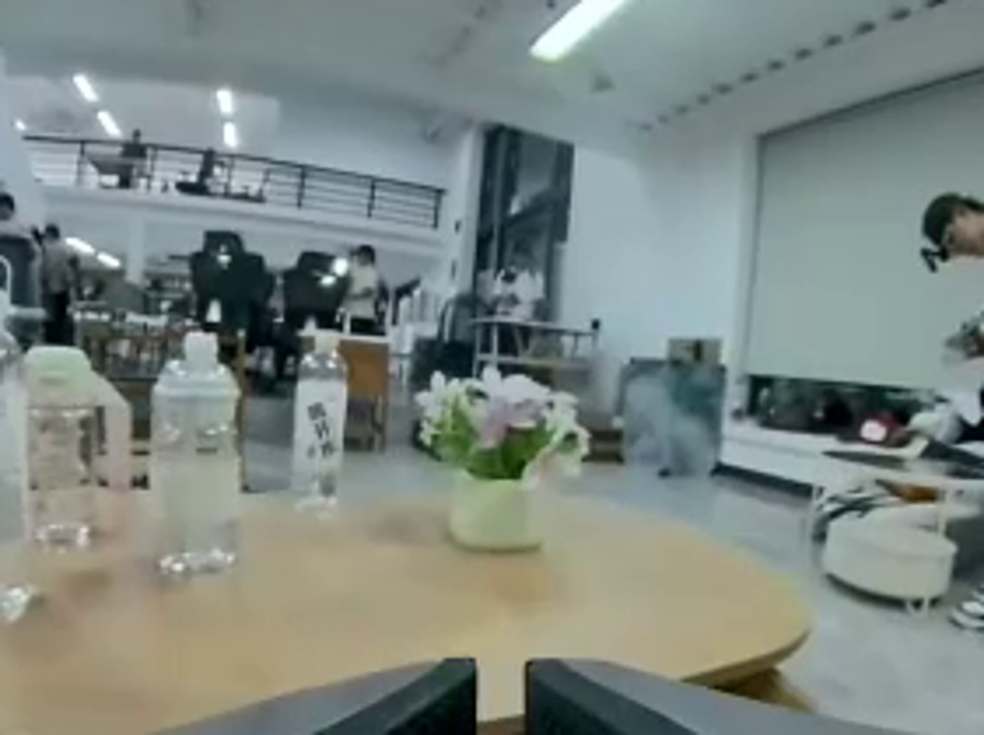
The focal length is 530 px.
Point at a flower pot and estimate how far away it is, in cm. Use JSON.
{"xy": [495, 516], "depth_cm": 54.0}
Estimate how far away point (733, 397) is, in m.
3.70
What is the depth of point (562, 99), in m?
3.98
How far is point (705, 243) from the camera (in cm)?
386.5
